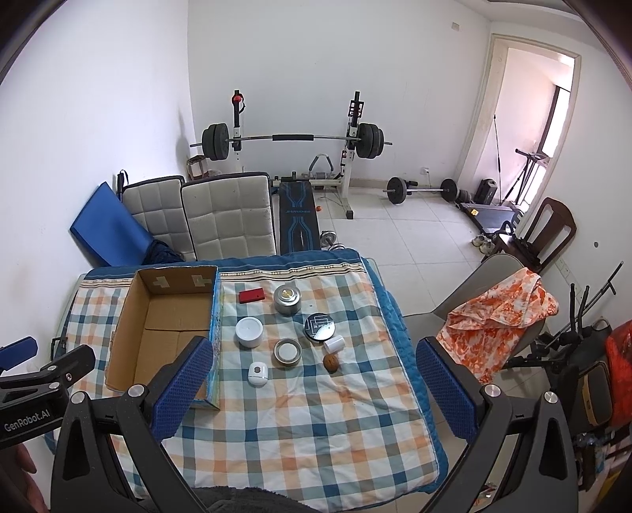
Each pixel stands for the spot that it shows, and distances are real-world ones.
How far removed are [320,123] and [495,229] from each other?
2590 mm

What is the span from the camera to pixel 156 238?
1.280 m

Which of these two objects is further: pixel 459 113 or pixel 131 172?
pixel 459 113

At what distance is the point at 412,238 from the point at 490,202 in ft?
6.806

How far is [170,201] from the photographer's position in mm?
1158

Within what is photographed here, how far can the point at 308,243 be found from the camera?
79.16 inches

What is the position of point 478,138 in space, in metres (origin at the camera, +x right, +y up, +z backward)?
(2.214, 1.728, -2.357)

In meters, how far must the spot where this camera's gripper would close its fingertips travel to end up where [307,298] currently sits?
0.637

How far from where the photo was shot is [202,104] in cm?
196.8

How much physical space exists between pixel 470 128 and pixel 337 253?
3.071 metres

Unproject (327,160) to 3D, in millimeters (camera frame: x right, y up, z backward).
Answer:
(169, 1227, -2606)

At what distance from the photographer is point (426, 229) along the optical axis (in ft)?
8.285

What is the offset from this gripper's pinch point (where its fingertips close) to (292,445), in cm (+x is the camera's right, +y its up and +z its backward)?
(-5.0, -38.7, -33.4)

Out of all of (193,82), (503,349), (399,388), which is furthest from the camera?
(193,82)

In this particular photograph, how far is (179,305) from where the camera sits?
0.705 meters

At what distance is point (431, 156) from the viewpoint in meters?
2.707

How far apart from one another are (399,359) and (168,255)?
51.94 inches

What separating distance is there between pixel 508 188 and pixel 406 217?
2495mm

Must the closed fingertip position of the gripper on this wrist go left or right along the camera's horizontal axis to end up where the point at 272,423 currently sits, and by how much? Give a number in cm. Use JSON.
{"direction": "left", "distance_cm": 9.9}

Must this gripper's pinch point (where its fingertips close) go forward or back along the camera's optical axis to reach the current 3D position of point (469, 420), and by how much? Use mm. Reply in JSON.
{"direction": "back", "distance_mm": 69}

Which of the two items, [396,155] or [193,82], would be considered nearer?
[193,82]

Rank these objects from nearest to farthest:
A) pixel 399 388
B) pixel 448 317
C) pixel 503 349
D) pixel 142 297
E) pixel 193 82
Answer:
pixel 399 388 → pixel 142 297 → pixel 503 349 → pixel 448 317 → pixel 193 82

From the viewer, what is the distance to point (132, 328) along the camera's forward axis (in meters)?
0.563

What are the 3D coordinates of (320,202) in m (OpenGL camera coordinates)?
(0.082, 0.733, -2.699)

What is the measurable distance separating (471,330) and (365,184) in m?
2.439

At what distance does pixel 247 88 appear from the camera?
191.5 cm

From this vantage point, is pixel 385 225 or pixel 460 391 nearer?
pixel 460 391
